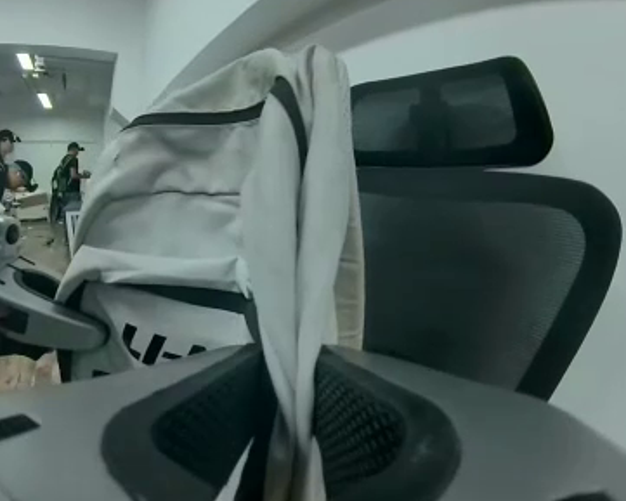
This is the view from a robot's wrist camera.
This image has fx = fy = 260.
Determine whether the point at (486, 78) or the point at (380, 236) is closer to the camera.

the point at (486, 78)

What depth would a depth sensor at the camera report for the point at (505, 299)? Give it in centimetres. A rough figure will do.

approx. 33cm

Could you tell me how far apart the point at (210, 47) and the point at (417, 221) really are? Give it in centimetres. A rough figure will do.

approx. 88cm

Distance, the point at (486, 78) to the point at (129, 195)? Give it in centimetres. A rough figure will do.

approx. 46cm

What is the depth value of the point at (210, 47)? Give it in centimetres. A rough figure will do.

approx. 70cm

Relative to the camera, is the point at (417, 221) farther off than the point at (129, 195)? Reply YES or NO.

YES

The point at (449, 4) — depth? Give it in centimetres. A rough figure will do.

approx. 35cm

